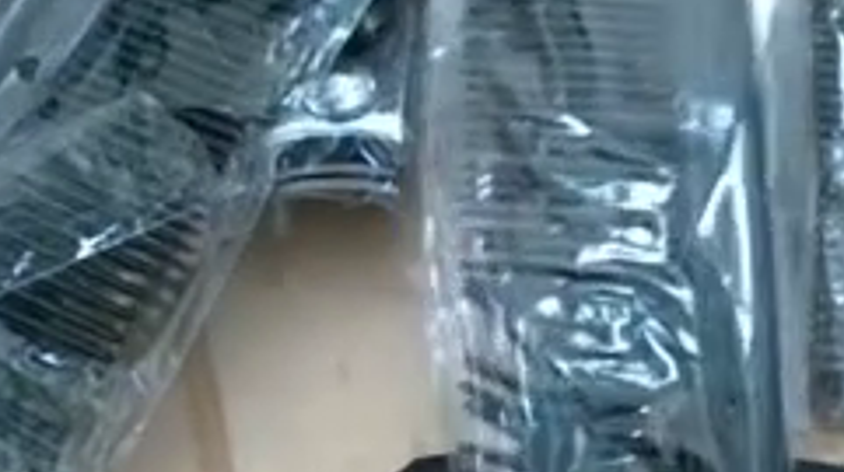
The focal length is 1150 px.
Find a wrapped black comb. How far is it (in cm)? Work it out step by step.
Location: (597, 337)
Edges: (434, 324), (777, 317)
Size in the image = sqrt((777 - 434)^2 + (324 - 317)^2) = 343 px
Physical size: about 3.0 cm
Depth = focal length * physical size / size in the image = 1150 * 3.0 / 343 = 10.1 cm
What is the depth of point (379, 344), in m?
0.115
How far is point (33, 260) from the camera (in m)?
0.106
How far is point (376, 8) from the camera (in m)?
0.113
